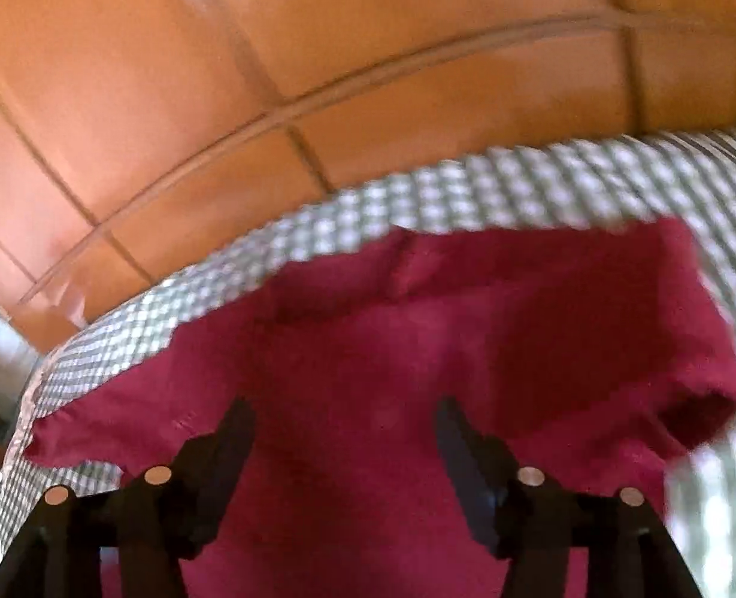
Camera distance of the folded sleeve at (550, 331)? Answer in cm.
19.2 cm

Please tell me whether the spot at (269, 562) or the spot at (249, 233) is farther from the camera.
The spot at (249, 233)

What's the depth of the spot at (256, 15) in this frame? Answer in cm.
27.4 cm

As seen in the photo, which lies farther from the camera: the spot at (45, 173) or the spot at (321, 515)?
The spot at (45, 173)

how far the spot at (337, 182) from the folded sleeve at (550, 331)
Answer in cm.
31.1 cm

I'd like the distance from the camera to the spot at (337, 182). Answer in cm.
42.1 cm

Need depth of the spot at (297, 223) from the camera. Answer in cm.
41.1 cm

